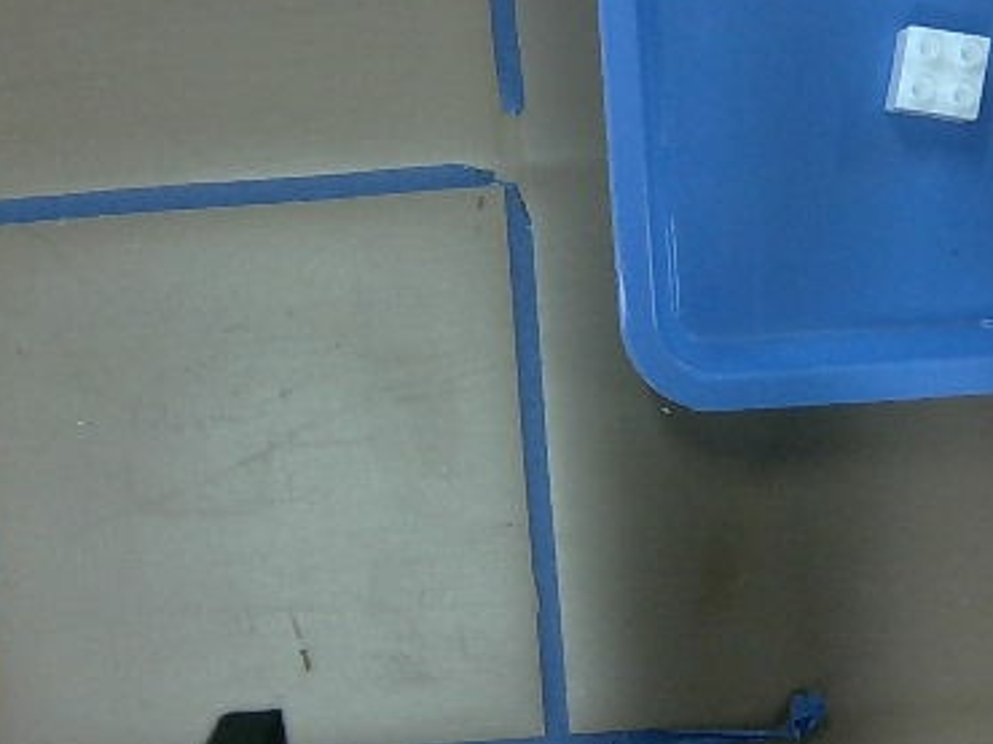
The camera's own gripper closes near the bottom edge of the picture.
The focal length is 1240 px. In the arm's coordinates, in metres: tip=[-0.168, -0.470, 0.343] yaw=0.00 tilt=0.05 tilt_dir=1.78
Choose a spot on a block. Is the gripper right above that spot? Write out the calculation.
Block: at (937, 68)
Spot straight below the gripper: (619, 365)
Error right in the image ~ 0.124 m
Error up in the image ~ 0.117 m
Image right, in the arm's axes = (cos(yaw), sin(yaw)) = (cos(0.00), sin(0.00)) = (1.000, 0.000)
Image up, in the arm's axes = (-sin(yaw), cos(yaw)) = (0.000, 1.000)
Move = error right * image right + error up * image up = 0.124 * (1.000, 0.000) + 0.117 * (0.000, 1.000) = (0.124, 0.117) m
Goal = tip + move = (-0.168, -0.470) + (0.124, 0.117) = (-0.044, -0.353) m
Length of the move = sqrt(0.124**2 + 0.117**2) = 0.170 m
Lined up (within 0.02 m)? 0.170 >= 0.02, so no
